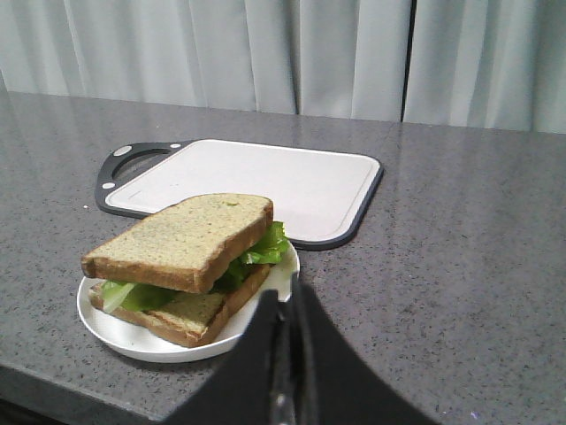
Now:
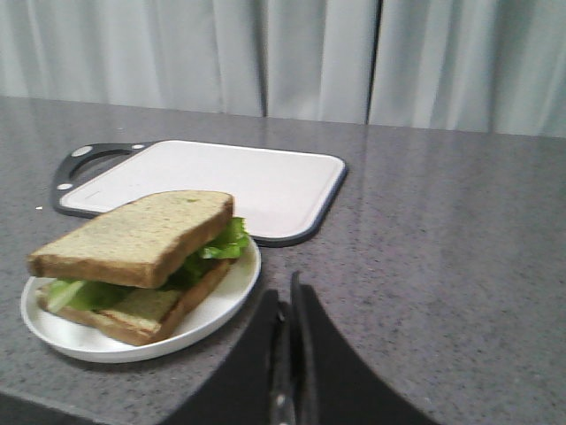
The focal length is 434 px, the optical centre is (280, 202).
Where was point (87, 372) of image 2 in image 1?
[139, 370]
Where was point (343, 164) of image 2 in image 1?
[379, 164]
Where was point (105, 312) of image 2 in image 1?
[155, 313]
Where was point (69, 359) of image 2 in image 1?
[122, 357]
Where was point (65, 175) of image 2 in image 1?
[107, 175]
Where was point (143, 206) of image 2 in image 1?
[186, 210]
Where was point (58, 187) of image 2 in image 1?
[102, 186]
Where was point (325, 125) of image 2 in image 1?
[360, 123]
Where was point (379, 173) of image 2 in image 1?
[417, 175]
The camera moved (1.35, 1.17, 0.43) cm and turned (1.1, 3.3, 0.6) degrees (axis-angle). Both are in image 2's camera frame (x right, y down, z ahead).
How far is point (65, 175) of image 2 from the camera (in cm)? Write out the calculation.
Same point in image 1: (107, 175)
Lens distortion: small
Corrected for the turn = (107, 175) rotated by (-1.1, -3.3, -0.6) degrees = (77, 185)
Shift in x = 77 - 65 = 12 px
Pixels from centre = 77 - 280 = -203 px
Depth = (focal length * move right - pixels from centre * move ahead) / shift = (434 * 1.35 - (-203) * 0.43) / 12 = (585.9 - (-87.29)) / 12 = 673.19 / 12 = 56.1 cm
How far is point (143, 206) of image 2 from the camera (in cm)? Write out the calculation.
Same point in image 1: (186, 210)
Lens distortion: small
Corrected for the turn = (186, 210) rotated by (-1.1, -3.3, -0.6) degrees = (160, 220)
Shift in x = 160 - 143 = 17 px
Pixels from centre = 160 - 280 = -120 px
Depth = (focal length * move right - pixels from centre * move ahead) / shift = (434 * 1.35 - (-120) * 0.43) / 17 = (585.9 - (-51.6)) / 17 = 637.5 / 17 = 37.5 cm
